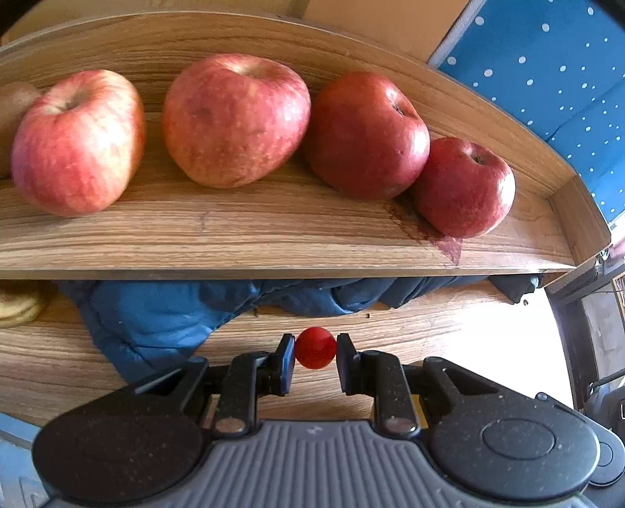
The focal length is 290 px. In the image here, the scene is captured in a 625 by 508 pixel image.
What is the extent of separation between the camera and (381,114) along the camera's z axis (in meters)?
0.10

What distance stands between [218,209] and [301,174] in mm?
46

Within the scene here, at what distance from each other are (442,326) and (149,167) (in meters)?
0.23

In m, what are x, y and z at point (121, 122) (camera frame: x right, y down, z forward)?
(-0.069, -0.053, 0.077)

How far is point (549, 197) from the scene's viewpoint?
0.944ft

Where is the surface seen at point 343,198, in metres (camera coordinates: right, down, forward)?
(0.015, -0.036, 0.140)

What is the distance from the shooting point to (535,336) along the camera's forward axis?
265mm

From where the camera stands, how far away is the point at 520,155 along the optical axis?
0.707 ft

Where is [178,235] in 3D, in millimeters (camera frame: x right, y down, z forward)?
(-52, -13, 102)

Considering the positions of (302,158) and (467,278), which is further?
(467,278)

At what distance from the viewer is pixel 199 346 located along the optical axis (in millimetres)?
149

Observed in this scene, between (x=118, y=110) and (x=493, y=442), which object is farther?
(x=118, y=110)

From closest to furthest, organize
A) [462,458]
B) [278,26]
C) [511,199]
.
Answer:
[462,458] → [278,26] → [511,199]

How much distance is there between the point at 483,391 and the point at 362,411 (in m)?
0.11

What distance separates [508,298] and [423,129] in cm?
24.8

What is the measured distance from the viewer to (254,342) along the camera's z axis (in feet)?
0.53

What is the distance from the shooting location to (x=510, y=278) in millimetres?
258

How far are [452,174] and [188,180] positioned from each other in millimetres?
123

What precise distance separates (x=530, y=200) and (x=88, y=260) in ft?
1.24

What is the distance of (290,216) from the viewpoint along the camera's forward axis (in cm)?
12.4

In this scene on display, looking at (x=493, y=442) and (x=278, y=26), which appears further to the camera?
(x=278, y=26)

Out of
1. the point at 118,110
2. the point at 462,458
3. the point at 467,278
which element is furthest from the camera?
the point at 467,278

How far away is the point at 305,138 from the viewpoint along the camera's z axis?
0.400ft
